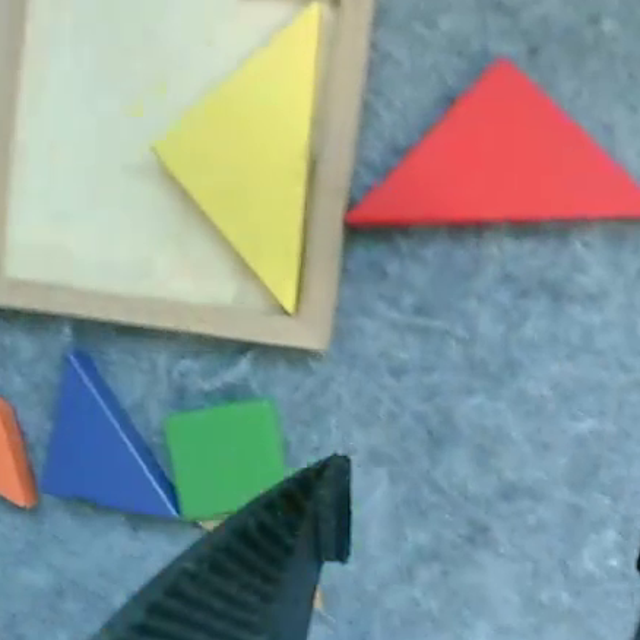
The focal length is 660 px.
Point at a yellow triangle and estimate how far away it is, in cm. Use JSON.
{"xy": [238, 146], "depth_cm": 20.2}
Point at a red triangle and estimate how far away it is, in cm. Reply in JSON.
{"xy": [504, 160], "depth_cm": 19.9}
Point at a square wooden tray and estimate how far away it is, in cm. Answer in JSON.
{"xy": [76, 227], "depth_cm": 21.4}
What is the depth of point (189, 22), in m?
0.21
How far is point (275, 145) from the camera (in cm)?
20.2
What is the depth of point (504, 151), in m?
0.20
